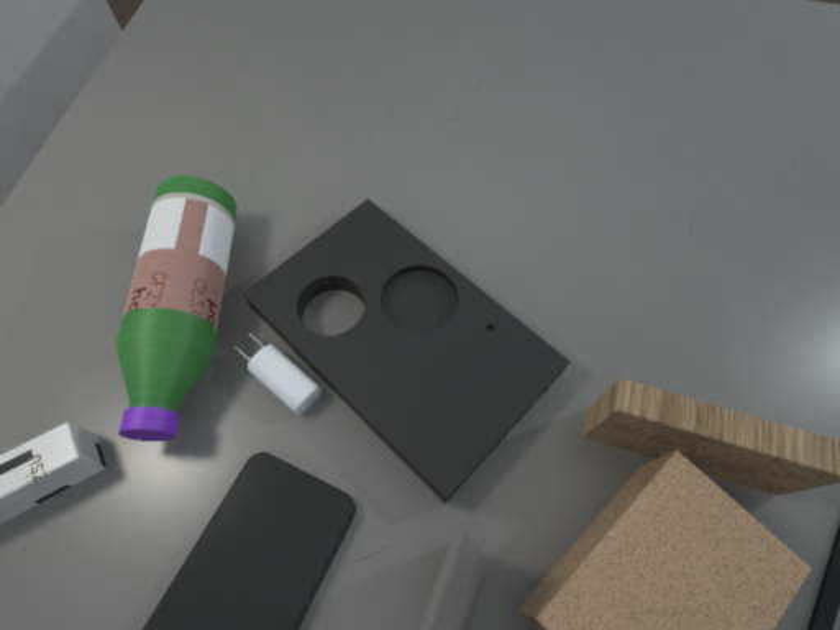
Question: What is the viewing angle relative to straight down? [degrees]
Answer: 27

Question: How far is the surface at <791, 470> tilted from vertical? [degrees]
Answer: 2

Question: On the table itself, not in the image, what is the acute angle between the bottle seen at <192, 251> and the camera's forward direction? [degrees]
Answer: 4

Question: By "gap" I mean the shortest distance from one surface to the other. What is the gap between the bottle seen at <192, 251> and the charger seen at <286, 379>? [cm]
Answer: 1.2

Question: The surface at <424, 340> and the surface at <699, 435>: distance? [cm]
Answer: 16.8

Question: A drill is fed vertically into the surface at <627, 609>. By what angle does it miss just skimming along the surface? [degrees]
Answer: 90

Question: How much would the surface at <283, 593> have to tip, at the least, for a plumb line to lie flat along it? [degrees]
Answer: 90

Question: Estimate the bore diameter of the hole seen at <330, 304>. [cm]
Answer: 4.7

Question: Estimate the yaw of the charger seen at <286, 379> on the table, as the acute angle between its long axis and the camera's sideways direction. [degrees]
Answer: 40

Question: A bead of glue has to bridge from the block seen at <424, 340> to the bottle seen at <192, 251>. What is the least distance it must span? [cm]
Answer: 1.3

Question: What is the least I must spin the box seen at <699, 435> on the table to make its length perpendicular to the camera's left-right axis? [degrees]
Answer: 75

